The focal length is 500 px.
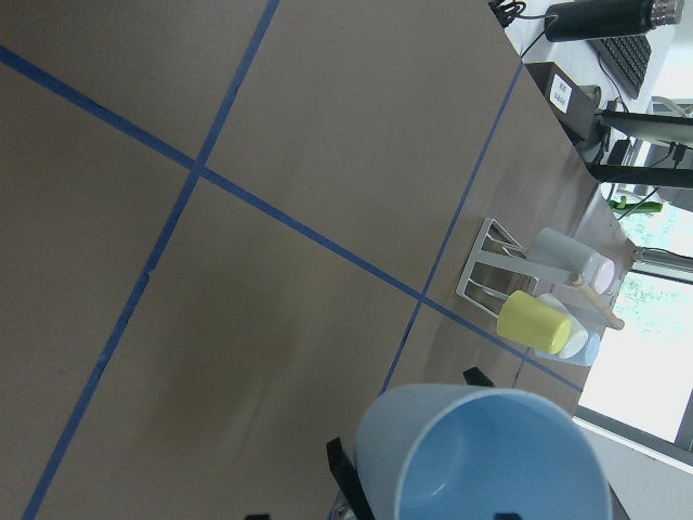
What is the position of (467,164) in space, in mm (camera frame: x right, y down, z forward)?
(175, -144, 735)

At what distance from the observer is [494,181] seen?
79.5cm

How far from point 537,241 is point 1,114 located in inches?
26.22

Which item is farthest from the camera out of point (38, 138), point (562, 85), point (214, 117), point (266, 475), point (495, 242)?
point (562, 85)

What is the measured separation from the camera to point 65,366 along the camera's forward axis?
414 mm

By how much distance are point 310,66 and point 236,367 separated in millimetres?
321

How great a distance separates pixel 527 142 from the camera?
83.8cm

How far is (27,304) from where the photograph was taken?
385 millimetres

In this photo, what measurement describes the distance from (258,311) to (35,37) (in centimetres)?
30.6

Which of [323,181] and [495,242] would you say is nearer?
[323,181]

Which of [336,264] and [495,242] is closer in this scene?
[336,264]

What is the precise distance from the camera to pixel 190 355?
19.34 inches

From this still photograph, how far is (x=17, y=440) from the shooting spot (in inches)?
15.77

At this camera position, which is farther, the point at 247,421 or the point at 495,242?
the point at 495,242

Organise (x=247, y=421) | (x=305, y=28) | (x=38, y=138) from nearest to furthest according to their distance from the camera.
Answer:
(x=38, y=138)
(x=305, y=28)
(x=247, y=421)

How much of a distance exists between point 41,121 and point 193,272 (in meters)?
0.174

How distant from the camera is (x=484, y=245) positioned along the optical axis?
0.809m

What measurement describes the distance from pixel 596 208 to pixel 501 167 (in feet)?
1.376

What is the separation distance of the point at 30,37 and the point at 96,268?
175mm

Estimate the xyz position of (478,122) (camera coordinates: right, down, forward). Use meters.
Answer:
(0.190, -0.203, 0.732)

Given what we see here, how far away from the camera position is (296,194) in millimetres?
536

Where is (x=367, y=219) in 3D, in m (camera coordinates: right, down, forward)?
(0.025, -0.054, 0.619)

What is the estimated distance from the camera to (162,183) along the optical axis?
1.432 ft
